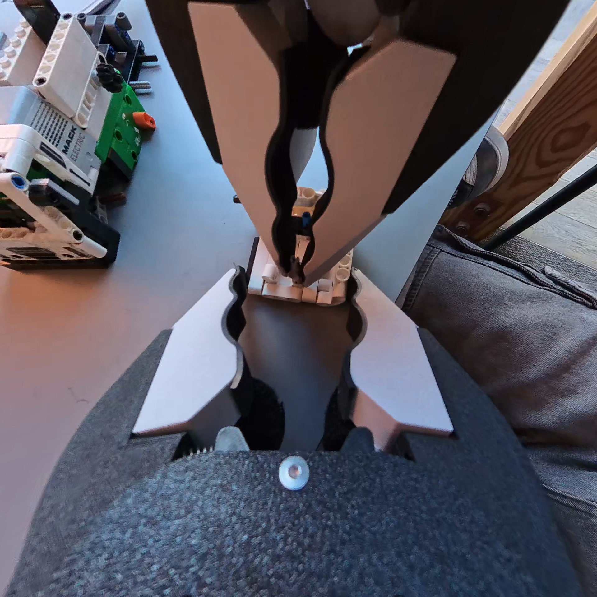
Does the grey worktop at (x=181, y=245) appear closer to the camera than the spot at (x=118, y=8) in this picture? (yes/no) yes
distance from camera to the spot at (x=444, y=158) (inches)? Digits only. 2.6
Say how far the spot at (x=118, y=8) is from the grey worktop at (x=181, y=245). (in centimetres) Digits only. 27.4
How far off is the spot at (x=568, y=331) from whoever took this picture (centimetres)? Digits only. 24.5
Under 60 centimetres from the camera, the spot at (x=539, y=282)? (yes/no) yes
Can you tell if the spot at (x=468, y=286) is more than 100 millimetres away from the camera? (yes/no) yes
